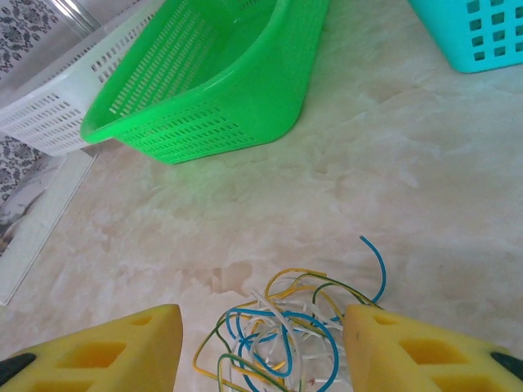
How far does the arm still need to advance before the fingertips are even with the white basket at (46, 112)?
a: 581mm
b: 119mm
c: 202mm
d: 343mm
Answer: d
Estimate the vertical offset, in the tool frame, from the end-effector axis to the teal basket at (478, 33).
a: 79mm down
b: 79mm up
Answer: b
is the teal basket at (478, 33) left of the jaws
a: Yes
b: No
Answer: b
